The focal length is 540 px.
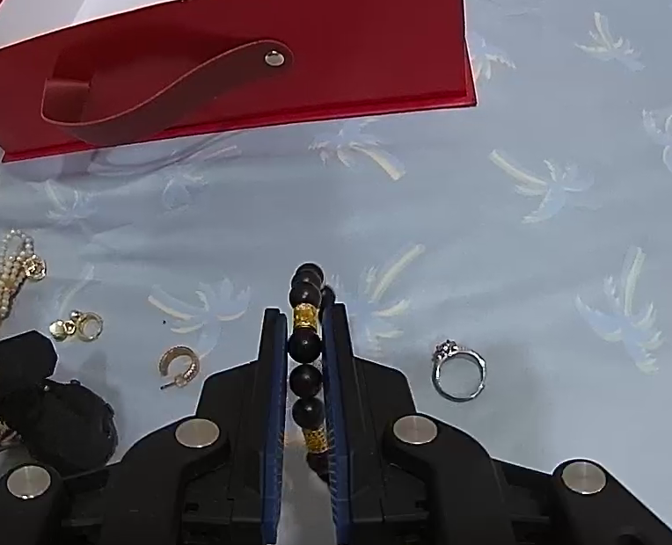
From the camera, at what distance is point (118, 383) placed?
231 millimetres

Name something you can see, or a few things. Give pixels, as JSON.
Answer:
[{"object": "black bead bracelet", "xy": [306, 376]}, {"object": "silver ring", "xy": [460, 372]}]

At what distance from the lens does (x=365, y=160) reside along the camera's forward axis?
27.1 cm

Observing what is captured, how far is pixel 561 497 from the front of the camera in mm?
63

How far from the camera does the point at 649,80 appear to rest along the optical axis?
10.32 inches

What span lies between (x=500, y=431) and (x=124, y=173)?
0.806ft

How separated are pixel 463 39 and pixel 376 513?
0.231 meters

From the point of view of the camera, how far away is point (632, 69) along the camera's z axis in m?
0.268

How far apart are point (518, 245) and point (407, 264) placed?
1.95 inches

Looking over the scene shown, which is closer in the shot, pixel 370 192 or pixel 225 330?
pixel 225 330

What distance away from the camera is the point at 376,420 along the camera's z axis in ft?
0.268

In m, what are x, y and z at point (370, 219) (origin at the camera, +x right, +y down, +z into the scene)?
(0.016, -0.024, 0.252)

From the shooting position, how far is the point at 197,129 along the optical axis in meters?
0.305

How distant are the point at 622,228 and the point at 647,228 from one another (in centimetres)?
1.3

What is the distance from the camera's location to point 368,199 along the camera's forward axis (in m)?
0.258

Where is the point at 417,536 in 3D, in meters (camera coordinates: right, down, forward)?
(0.011, 0.036, 0.067)

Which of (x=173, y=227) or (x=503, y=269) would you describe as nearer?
(x=503, y=269)

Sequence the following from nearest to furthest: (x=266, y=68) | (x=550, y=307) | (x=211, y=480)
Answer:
1. (x=211, y=480)
2. (x=550, y=307)
3. (x=266, y=68)
